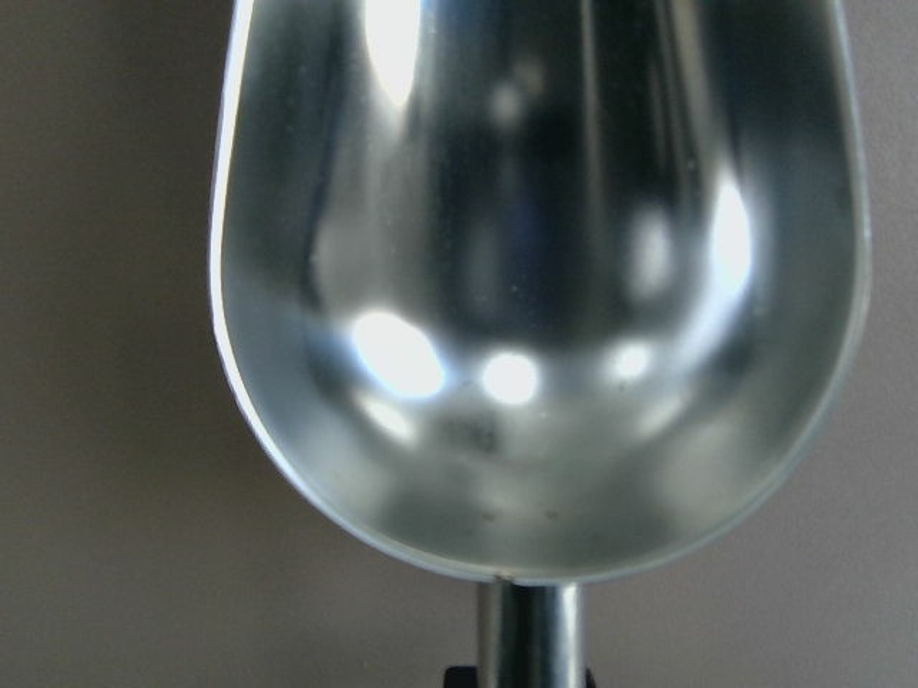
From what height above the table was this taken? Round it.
The lens's height over the table is 15 centimeters.
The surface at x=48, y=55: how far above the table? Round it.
Relative to the table, the height of the surface at x=48, y=55 is 0 centimeters.
